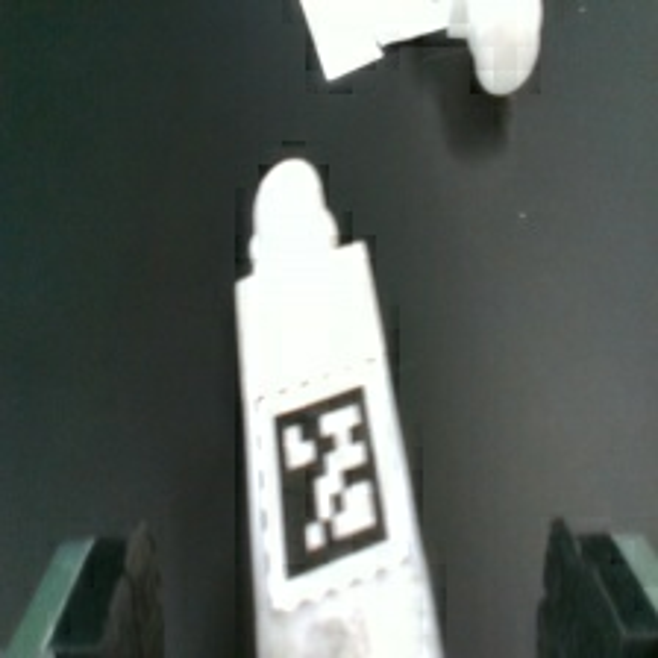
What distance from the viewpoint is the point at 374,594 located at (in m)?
0.081

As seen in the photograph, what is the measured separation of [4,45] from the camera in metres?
0.191

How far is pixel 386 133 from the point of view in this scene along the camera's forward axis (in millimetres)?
168

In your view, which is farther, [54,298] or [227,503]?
[54,298]

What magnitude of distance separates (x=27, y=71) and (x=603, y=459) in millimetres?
216

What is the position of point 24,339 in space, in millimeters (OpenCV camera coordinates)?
(-93, 3, 140)

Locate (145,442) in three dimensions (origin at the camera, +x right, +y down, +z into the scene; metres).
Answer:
(-0.051, 0.018, 0.127)

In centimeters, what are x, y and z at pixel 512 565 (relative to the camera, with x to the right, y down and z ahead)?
(4.4, 3.3, 11.4)

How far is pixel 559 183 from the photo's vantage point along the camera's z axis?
0.158m

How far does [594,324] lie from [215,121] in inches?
5.21

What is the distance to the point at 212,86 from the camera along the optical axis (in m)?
0.179

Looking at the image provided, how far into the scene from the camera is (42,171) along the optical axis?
0.164 meters

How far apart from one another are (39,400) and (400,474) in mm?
106

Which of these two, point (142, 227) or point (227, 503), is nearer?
point (227, 503)

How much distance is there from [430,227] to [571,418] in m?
0.053

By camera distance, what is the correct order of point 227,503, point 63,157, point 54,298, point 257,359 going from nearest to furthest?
1. point 257,359
2. point 227,503
3. point 54,298
4. point 63,157

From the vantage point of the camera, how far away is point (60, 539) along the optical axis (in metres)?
0.119

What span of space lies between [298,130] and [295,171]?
47 millimetres

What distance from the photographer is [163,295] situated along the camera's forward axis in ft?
0.474

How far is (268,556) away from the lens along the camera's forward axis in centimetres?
8.4

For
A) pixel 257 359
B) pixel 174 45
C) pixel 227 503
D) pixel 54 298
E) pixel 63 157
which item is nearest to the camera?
pixel 257 359

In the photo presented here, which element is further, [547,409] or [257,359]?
[547,409]

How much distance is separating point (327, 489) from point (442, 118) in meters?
0.110
